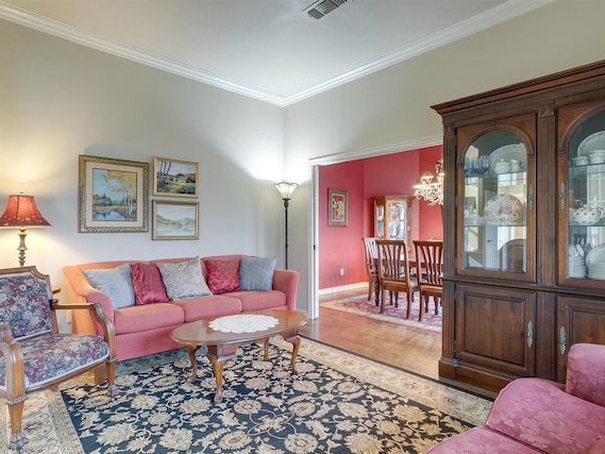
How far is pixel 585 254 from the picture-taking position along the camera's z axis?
7.30 ft

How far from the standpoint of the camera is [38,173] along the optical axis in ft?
11.0

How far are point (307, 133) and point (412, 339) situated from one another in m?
3.04

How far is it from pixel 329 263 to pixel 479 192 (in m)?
4.02

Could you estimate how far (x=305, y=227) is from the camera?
4.91 m

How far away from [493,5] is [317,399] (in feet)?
11.7

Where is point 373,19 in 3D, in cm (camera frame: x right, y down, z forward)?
(67, -194, 319)

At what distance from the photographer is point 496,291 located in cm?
253

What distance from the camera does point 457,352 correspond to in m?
2.74

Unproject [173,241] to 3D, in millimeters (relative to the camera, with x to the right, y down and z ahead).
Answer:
(-1569, 181, 4238)

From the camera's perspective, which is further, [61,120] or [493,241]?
[61,120]

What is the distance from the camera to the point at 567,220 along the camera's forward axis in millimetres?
2228

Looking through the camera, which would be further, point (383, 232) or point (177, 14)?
point (383, 232)

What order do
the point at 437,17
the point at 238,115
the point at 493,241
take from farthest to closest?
the point at 238,115
the point at 437,17
the point at 493,241

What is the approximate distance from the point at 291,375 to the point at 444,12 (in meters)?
3.44

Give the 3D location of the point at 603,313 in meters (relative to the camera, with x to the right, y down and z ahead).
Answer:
(1.84, 0.53, 2.06)

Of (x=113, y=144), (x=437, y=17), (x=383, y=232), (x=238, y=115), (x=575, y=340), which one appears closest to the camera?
(x=575, y=340)

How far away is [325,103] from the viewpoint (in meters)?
4.67

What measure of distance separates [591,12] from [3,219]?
5.00 meters

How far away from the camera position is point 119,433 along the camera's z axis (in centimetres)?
207

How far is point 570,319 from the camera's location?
219 cm

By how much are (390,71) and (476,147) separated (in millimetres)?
1706
